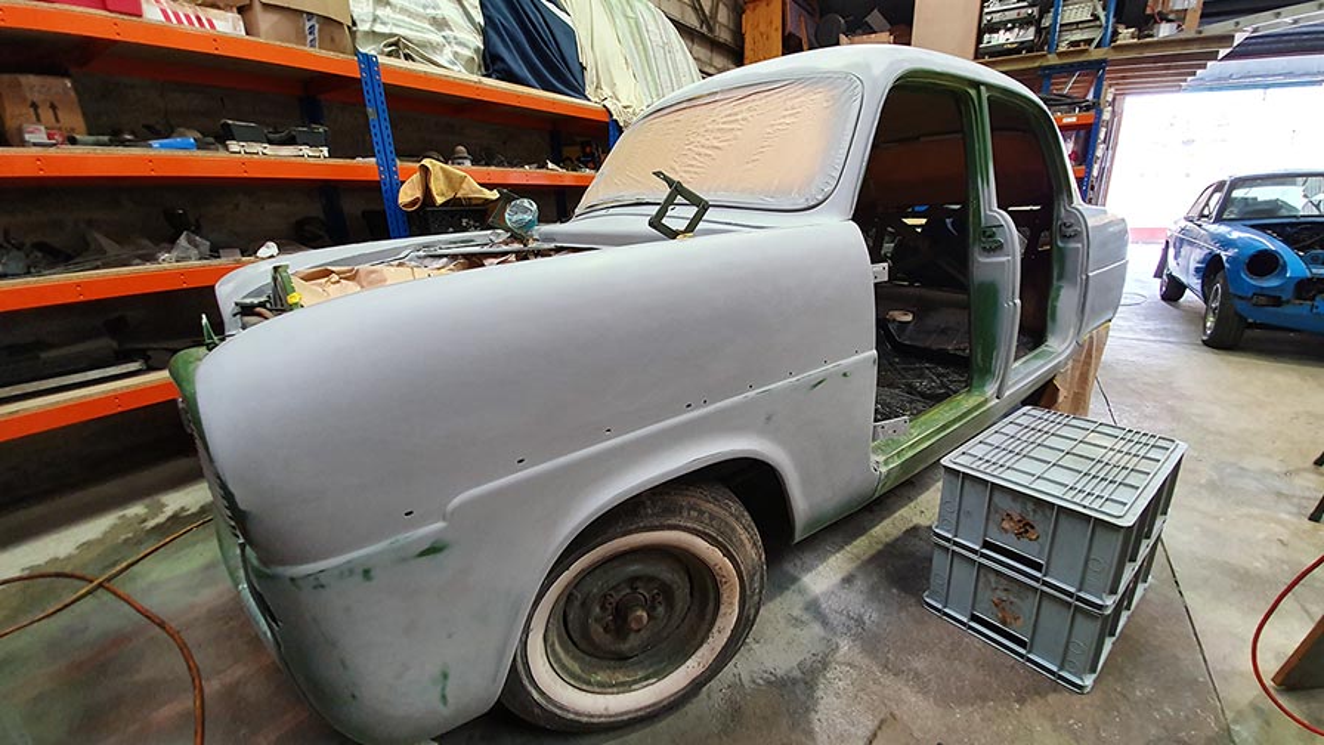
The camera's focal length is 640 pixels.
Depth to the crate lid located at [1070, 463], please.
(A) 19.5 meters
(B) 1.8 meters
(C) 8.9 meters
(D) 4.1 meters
B
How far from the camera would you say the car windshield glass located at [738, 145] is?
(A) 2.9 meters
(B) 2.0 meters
B
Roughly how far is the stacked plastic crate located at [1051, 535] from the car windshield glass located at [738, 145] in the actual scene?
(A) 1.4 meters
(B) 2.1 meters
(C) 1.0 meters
A
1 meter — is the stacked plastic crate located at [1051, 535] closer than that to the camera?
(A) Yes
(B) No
B
